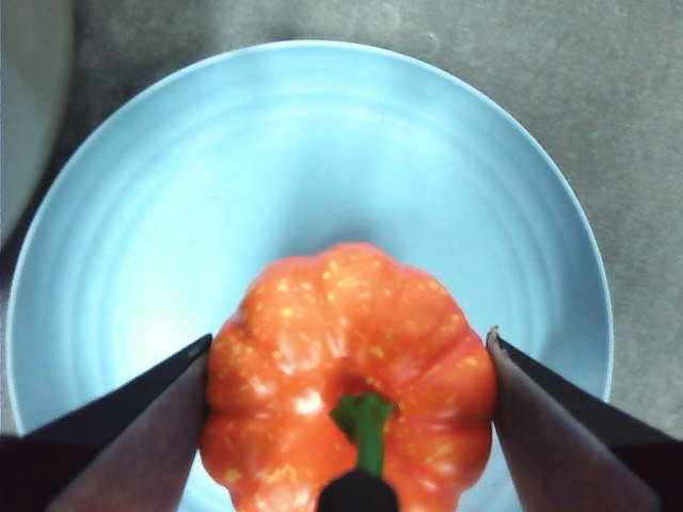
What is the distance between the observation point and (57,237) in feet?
0.52

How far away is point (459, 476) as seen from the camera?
0.10 m

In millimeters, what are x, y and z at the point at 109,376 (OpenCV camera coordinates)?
(-85, 43, 170)

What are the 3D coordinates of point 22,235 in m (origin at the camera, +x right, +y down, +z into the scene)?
(-0.113, -0.007, 0.166)

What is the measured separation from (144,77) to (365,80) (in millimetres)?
86

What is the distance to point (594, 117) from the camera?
20.0 cm

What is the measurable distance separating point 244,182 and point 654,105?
0.567 feet

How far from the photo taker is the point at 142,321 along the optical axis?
0.17 m

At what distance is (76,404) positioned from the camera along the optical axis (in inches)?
6.49

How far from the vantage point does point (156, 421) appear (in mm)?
95

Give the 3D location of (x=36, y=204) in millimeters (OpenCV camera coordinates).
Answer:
(-104, -17, 160)

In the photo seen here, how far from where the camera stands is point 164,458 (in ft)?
0.33

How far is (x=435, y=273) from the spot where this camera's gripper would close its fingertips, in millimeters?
64

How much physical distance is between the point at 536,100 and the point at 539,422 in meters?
0.14

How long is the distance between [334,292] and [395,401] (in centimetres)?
2.7

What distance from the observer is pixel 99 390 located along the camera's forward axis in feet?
0.55

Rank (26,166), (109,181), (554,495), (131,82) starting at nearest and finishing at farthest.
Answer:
(554,495) → (26,166) → (109,181) → (131,82)

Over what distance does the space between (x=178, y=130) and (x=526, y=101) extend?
5.40 inches

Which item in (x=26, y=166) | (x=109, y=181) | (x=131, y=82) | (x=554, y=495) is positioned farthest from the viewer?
(x=131, y=82)

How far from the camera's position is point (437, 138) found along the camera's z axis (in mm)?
181

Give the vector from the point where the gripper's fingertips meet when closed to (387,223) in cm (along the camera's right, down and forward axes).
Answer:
(1.5, -3.8, 5.2)

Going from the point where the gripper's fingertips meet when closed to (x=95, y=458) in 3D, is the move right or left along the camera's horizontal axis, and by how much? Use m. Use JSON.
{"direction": "left", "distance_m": 0.040}

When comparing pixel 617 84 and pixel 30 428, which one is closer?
pixel 30 428

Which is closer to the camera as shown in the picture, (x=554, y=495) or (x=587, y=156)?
(x=554, y=495)

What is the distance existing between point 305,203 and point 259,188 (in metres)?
0.02

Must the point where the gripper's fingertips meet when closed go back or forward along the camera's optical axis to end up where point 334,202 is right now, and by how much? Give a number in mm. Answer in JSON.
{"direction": "forward", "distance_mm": 50}

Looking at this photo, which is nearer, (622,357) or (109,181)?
(109,181)
